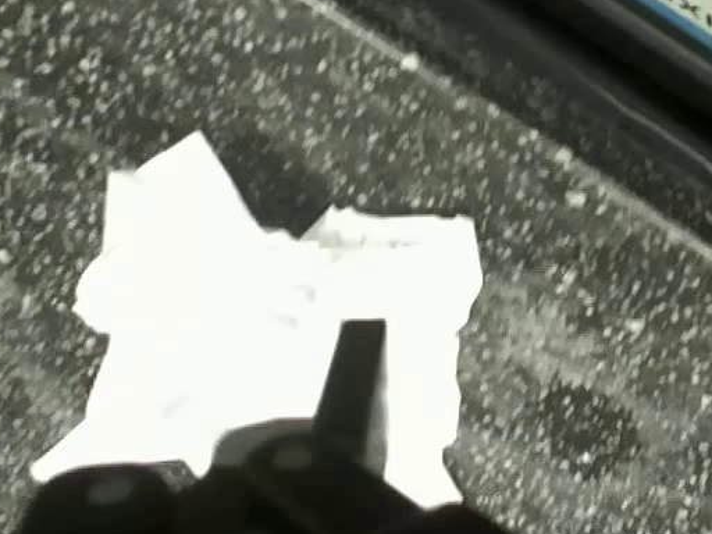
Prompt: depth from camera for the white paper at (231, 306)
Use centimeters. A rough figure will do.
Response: It's roughly 31 centimeters from the lens.

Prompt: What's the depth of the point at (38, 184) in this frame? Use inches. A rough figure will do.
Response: Depth: 12 inches.

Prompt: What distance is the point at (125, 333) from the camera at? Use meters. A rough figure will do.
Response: Approximately 0.33 meters.

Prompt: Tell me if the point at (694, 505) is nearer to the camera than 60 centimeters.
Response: Yes

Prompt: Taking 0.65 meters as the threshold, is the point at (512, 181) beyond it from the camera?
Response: No

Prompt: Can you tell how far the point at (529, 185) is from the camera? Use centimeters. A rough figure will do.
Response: Approximately 26 centimeters.

